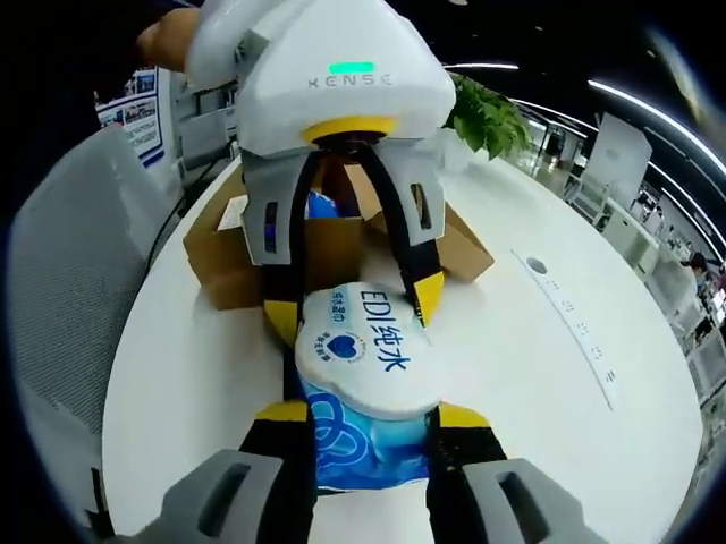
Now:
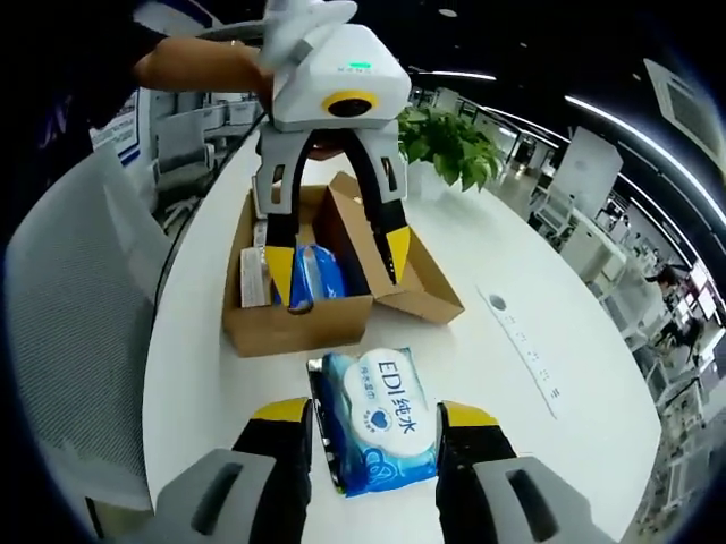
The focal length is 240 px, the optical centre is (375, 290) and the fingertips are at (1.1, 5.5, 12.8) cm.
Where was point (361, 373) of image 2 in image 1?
[331, 297]
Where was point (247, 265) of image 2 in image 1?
[232, 210]
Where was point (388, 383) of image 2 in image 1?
[370, 309]
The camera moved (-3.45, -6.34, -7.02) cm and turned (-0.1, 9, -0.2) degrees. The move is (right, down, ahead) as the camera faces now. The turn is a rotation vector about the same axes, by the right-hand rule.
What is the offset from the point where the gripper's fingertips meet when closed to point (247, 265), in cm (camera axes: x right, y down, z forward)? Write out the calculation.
In image 1: (232, 210)
Lens distortion: too large to triangulate
Estimated depth ≈ 27.1 cm
Right of the camera ≈ -16.1 cm
Down from the camera ≈ -3.2 cm
Offset = (right, down, depth) − fingertips = (-16.1, -3.2, 27.1) − (1.1, 5.5, 12.8) = (-17.2, -8.7, 14.3) cm
Between the fingers? no
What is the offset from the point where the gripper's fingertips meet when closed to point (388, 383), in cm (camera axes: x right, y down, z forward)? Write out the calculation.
In image 1: (370, 309)
Lens distortion: too large to triangulate
Estimated depth ≈ 21.0 cm
Right of the camera ≈ 1.2 cm
Down from the camera ≈ 8.6 cm
Offset = (right, down, depth) − fingertips = (1.2, 8.6, 21.0) − (1.1, 5.5, 12.8) = (0.1, 3.1, 8.2) cm
Between the fingers? no
